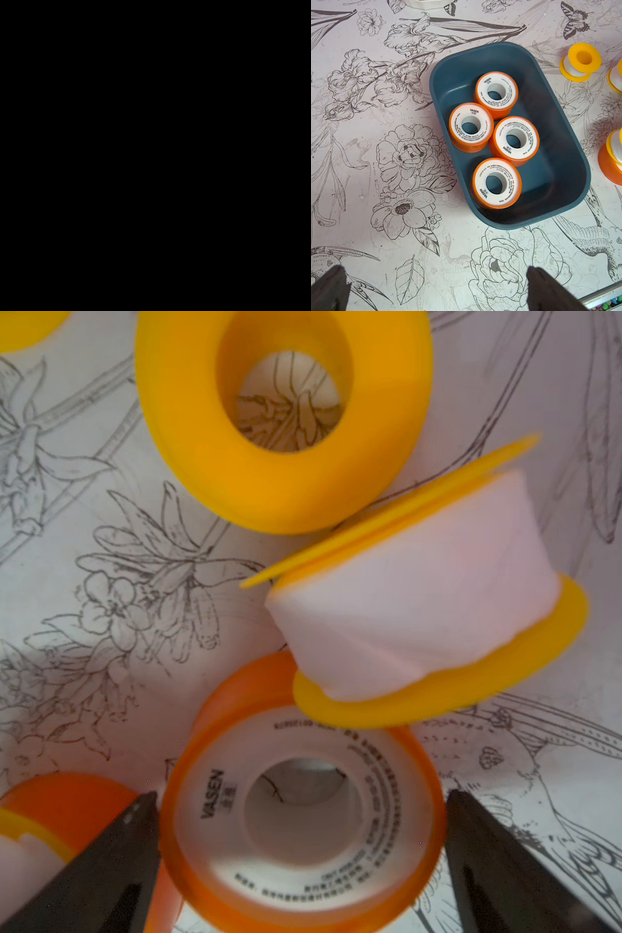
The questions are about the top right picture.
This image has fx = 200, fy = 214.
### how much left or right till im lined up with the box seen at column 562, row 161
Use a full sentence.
Taken left-right from the claw, the box seen at column 562, row 161 is located 7.1 in to the right.

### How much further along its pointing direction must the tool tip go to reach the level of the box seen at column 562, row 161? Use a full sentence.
The approach-axis offset between the TCP and the box seen at column 562, row 161 is 7.9 in.

